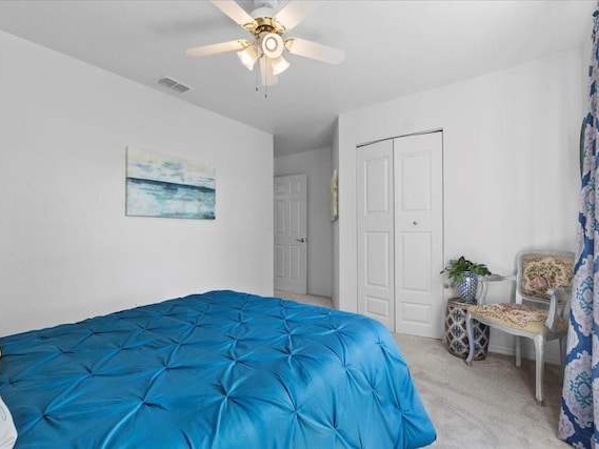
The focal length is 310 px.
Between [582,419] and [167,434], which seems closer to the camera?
[167,434]

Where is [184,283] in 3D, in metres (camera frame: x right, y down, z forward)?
(-1.23, 0.63, 3.38)

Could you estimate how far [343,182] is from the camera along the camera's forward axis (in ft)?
12.4

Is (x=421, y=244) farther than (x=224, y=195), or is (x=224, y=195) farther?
(x=224, y=195)

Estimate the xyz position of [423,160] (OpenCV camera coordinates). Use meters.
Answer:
(1.27, -0.65, 3.15)

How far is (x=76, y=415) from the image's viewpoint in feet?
2.61

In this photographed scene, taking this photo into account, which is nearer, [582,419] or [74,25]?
[582,419]

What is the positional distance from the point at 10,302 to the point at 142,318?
1.35m

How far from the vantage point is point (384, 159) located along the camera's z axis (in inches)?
134

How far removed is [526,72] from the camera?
2.60m

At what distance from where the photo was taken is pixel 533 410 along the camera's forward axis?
184 cm

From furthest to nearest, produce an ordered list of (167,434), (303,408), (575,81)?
(575,81) > (303,408) > (167,434)

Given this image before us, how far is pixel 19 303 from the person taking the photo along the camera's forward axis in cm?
228

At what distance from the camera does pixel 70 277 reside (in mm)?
2527

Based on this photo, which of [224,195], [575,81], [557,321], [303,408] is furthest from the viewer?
[224,195]

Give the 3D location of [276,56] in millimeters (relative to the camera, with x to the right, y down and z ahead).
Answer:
(-136, -1004, 1864)

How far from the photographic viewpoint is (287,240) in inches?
218

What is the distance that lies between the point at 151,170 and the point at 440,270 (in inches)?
119

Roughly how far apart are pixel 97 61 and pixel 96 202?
1.17 metres

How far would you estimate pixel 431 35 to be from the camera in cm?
222

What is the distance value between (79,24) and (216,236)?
7.35ft

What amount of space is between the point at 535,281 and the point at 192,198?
3.27m

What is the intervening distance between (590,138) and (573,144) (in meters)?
1.03
